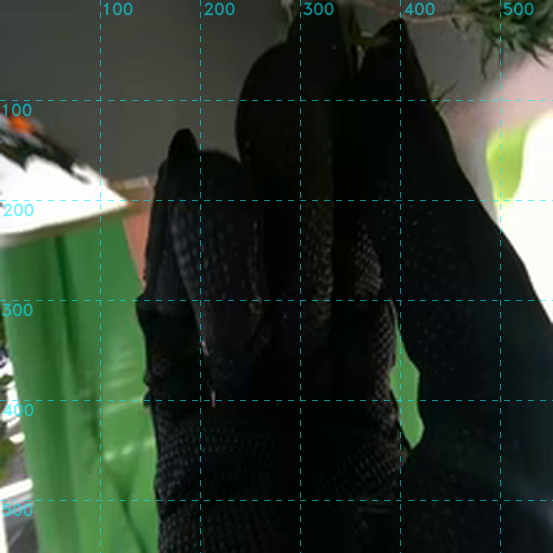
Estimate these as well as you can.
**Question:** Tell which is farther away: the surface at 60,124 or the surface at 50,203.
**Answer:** the surface at 50,203

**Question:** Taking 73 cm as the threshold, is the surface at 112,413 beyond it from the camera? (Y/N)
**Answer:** Y

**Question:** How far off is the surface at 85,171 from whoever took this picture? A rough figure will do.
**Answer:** roughly 25 cm

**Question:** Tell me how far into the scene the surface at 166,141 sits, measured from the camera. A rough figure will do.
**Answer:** roughly 24 cm

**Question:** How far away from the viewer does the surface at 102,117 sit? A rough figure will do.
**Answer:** roughly 19 cm

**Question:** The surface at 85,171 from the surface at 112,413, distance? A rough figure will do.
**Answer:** roughly 98 cm

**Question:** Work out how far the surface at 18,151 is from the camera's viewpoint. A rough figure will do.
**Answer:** roughly 20 cm

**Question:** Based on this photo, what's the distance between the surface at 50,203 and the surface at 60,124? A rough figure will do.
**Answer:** roughly 13 cm

